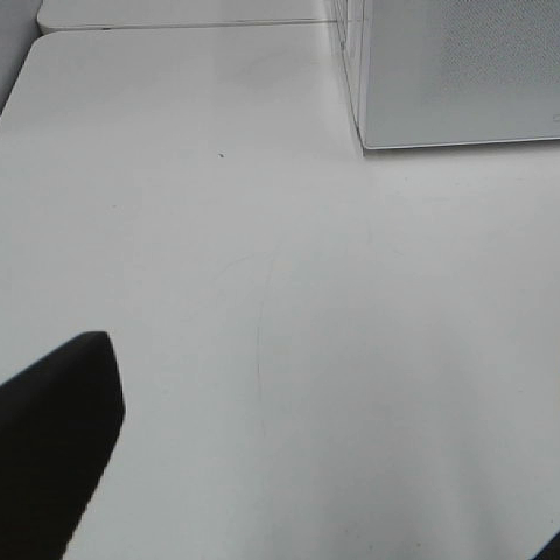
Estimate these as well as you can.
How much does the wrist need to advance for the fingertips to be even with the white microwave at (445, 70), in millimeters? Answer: 383 millimeters
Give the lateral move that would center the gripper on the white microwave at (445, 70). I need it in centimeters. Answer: 8.5 centimeters right
